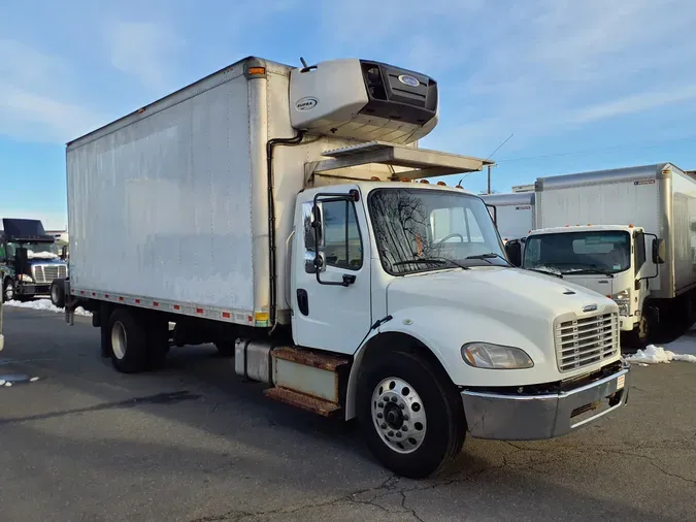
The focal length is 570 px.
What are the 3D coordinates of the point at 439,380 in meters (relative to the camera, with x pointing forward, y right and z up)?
(4.29, 0.69, -0.89)

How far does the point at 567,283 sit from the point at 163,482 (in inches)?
148

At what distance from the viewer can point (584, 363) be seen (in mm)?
4332

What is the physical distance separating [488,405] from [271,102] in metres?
3.66

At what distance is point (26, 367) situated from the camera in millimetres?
9406

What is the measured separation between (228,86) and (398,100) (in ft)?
6.03

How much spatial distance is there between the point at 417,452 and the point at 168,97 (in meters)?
5.36

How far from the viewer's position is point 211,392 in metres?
7.55

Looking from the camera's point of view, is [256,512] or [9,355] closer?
[256,512]

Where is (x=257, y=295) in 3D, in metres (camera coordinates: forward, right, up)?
(5.81, -0.92, -0.35)

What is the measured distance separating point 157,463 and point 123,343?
4221 mm

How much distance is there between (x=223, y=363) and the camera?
9570 mm

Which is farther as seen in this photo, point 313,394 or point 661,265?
point 661,265

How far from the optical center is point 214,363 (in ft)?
31.4

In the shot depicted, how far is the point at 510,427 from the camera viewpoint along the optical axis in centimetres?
401

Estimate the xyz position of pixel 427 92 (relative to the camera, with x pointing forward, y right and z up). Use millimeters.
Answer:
(6328, 880, 1869)

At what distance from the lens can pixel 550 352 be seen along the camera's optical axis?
159 inches

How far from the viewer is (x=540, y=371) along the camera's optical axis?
4023 millimetres

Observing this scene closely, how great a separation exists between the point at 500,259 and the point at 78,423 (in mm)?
4792

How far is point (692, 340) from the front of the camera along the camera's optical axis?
1122cm

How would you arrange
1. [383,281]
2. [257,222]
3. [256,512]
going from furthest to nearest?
[257,222] > [383,281] > [256,512]

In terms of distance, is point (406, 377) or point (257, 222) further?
point (257, 222)

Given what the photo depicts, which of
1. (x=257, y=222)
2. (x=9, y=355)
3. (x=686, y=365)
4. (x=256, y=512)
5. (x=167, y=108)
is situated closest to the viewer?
(x=256, y=512)
